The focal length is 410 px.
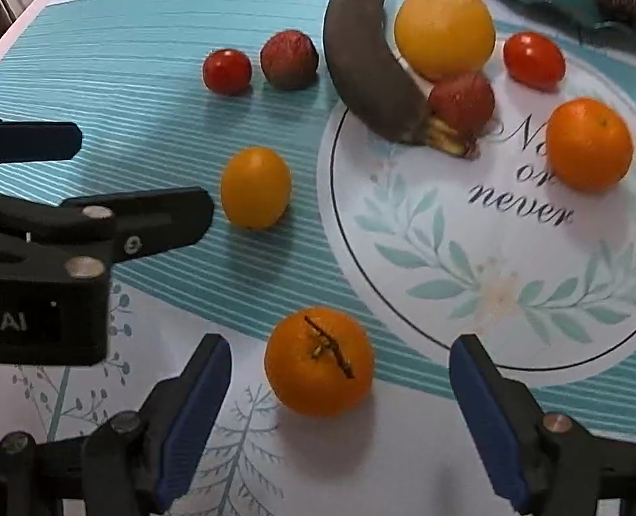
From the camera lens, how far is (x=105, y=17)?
282 mm

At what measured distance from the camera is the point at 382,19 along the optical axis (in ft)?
0.643

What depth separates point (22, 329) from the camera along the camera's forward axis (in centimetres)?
6.8

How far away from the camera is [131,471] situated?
66 millimetres

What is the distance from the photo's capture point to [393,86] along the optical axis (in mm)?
173

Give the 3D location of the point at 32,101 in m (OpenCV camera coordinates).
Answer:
(-0.239, -0.124, 0.258)

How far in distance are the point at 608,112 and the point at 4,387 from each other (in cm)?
35.1

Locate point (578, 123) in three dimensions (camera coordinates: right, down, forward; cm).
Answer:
(11.6, -5.9, 14.8)

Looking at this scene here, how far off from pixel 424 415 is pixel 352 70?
0.156 meters

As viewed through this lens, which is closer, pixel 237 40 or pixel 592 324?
pixel 592 324

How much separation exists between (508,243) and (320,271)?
8.5 cm

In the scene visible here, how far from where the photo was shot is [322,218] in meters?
0.184

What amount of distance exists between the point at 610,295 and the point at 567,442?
121 mm

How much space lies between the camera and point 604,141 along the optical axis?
141 mm

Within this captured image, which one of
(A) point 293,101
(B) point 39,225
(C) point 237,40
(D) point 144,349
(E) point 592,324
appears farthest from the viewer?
(C) point 237,40

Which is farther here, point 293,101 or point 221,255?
point 293,101

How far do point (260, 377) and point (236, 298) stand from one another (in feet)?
0.120

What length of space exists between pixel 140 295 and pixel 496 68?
0.229 meters

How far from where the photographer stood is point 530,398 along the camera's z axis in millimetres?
83

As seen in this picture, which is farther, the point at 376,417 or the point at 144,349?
the point at 144,349

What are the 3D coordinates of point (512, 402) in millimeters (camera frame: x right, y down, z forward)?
(44, 34, 82)

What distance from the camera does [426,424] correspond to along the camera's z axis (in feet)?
0.486

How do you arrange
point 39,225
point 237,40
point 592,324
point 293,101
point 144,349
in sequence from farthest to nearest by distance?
point 237,40
point 293,101
point 144,349
point 592,324
point 39,225
